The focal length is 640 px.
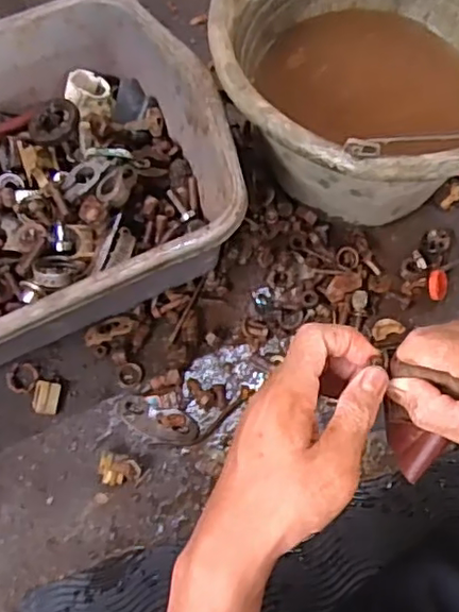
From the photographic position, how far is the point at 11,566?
48.5cm

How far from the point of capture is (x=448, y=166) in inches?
16.92

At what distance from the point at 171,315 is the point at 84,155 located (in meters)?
0.150

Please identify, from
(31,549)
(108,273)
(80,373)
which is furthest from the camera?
(80,373)

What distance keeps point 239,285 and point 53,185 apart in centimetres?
17.8

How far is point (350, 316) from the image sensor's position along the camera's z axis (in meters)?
0.566

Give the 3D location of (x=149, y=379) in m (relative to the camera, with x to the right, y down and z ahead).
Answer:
(-0.068, 0.064, 0.550)

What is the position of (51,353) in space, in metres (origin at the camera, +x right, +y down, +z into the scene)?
(-0.151, 0.041, 0.549)

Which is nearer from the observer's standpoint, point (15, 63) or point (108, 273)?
point (108, 273)

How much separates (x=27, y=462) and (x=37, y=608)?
0.110 m

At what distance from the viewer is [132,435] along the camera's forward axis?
52.4 cm

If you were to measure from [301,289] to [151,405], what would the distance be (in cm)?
16.7

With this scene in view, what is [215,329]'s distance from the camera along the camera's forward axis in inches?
22.28

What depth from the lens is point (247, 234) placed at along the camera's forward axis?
583 mm

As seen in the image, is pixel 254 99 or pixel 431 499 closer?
pixel 254 99

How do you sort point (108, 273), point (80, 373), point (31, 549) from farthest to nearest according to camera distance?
point (80, 373) > point (31, 549) > point (108, 273)

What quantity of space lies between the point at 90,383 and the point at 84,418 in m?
0.031

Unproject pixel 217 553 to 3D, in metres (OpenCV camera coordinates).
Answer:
(-0.006, 0.119, 0.302)

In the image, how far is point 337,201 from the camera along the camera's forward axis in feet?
1.761

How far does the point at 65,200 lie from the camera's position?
51.9 cm

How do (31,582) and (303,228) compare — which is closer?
(31,582)

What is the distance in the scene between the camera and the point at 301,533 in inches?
12.08

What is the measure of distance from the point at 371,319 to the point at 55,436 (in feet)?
0.944
